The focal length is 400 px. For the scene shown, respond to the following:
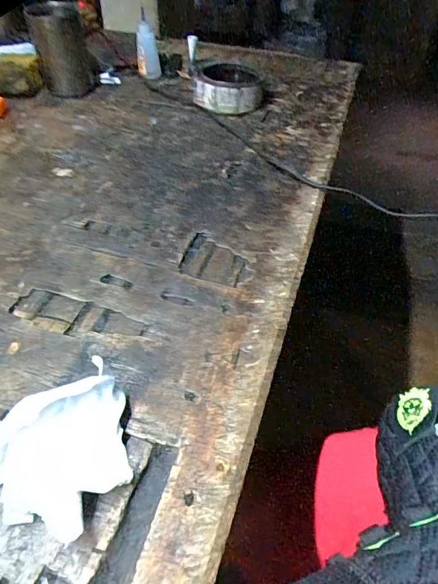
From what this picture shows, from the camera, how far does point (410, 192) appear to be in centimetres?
50.5

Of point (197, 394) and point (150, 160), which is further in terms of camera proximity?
point (150, 160)

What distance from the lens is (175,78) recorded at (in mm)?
674

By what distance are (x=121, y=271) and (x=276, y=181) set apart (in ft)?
0.716

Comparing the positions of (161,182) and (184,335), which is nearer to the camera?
(184,335)

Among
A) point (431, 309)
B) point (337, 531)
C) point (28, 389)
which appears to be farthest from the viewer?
point (431, 309)

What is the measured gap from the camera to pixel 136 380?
293 millimetres

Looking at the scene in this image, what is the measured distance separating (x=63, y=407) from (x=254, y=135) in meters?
0.433

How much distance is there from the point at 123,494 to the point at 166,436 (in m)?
0.042

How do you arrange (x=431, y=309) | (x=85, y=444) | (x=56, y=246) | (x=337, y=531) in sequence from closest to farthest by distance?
(x=85, y=444) < (x=337, y=531) < (x=56, y=246) < (x=431, y=309)

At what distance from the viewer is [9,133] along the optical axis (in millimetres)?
538

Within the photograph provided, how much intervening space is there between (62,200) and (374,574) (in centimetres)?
42.2

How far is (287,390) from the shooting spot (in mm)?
659

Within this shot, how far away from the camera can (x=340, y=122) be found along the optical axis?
58.0 centimetres

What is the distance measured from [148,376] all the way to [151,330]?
0.041 metres

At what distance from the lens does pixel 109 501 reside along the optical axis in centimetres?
23.7

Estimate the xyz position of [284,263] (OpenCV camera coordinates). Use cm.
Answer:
(6.2, -2.7, 38.4)

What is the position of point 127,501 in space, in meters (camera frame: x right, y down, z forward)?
(-0.054, 0.123, 0.238)

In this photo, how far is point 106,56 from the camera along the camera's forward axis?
2.244 feet

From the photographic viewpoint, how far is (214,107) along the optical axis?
1.909 ft

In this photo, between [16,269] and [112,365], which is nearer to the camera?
[112,365]

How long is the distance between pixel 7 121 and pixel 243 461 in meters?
0.554

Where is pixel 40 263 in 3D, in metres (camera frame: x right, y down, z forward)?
(-0.167, -0.027, 0.374)
